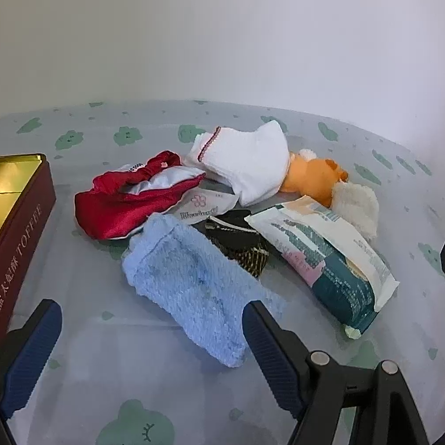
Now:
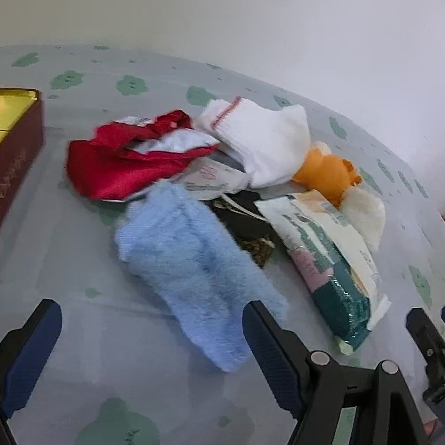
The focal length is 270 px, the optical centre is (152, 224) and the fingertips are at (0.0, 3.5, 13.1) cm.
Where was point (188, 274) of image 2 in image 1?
[185, 287]
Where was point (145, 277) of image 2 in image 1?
[150, 296]
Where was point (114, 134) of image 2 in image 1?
[109, 182]
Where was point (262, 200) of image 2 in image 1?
[251, 214]
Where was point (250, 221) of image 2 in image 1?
[240, 235]
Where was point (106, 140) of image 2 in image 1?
[103, 188]
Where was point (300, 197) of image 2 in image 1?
[289, 204]
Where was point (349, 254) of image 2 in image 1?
[342, 245]
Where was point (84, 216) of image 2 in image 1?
[96, 255]
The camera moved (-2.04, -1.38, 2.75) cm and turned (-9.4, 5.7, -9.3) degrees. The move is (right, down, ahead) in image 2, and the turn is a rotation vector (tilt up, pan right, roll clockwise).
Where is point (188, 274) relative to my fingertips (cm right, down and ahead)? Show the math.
In image 1: (185, 287)
Lens distortion: small
Corrected for the turn = (185, 287) rotated by (9.4, -5.7, 9.3) degrees = (151, 244)
Disparity in x = 151 − 188 = -37 px
Pixels from centre = 151 − 152 = -1 px
Depth = (focal length × move right − pixels from centre × move ahead) / disparity = (270 × (-2.04) − (-1) × 2.75) / (-37) = (-550.8 − (-2.75)) / (-37) = -548.05 / (-37) = 14.8 cm
Right of the camera = (x − centre x) × depth / focal length = (188 − 152) × 14.8 / 270 = 2.0 cm
Down from the camera = (y − centre y) × depth / focal length = (274 − 224) × 14.8 / 270 = 2.7 cm
From the fingertips = (right, down, depth) − fingertips = (2.0, 2.7, 14.8) − (0.0, 3.5, 13.1) = (2.0, -0.8, 1.7) cm
Between the fingers? no
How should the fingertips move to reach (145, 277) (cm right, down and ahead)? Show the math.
In image 1: (150, 296)
Lens distortion: small
Corrected for the turn = (150, 296) rotated by (9.4, -5.7, 9.3) degrees = (116, 247)
Disparity in y = 247 − 277 = -30 px
Pixels from centre = 247 − 224 = 23 px
Depth = (focal length × move down − pixels from centre × move ahead) / disparity = (270 × (-1.38) − 23 × 2.75) / (-30) = (-372.6 − 63.25) / (-30) = -435.85 / (-30) = 14.5 cm
Right of the camera = (x − centre x) × depth / focal length = (145 − 152) × 14.5 / 270 = -0.4 cm
Down from the camera = (y − centre y) × depth / focal length = (277 − 224) × 14.5 / 270 = 2.8 cm
From the fingertips = (right, down, depth) − fingertips = (-0.4, 2.8, 14.5) − (0.0, 3.5, 13.1) = (-0.4, -0.7, 1.4) cm
Between the fingers? no
